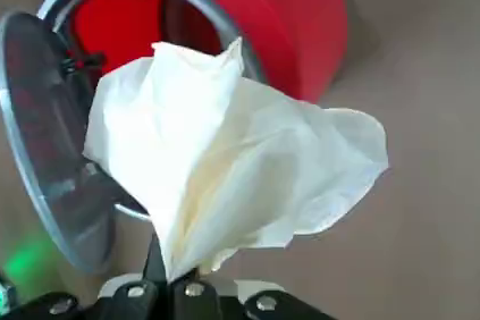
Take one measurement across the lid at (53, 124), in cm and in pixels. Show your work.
True span ≈ 13.7 cm
Endpoints: (21, 13), (95, 270)
Apparent span = √((95 - 21)² + (270 - 13)²) = 267 px
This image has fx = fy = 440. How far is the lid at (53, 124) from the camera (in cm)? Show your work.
Depth = focal length × true span / apparent span = 440 × 13.7 / 267 = 22.6 cm
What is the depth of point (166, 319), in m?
0.118
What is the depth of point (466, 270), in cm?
42.7
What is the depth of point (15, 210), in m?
0.736
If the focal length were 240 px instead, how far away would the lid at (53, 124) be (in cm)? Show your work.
Depth = focal length × true span / apparent span = 240 × 13.7 / 267 = 12.3 cm
